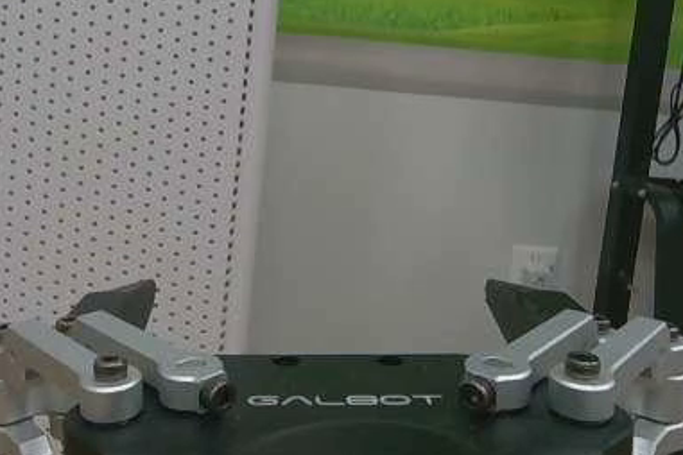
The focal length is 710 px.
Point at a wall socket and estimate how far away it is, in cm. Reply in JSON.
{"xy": [536, 266], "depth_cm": 127.9}
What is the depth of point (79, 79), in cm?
70.7
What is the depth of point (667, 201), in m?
1.043
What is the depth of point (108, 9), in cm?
70.2
